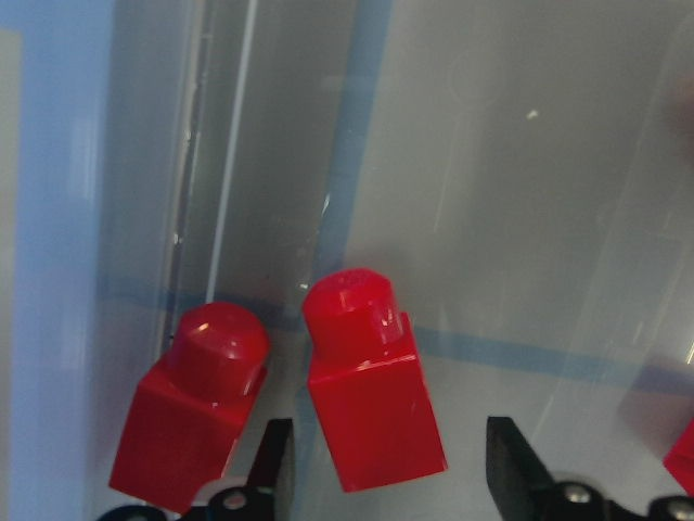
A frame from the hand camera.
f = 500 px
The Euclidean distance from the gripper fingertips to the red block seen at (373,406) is 29 millimetres.
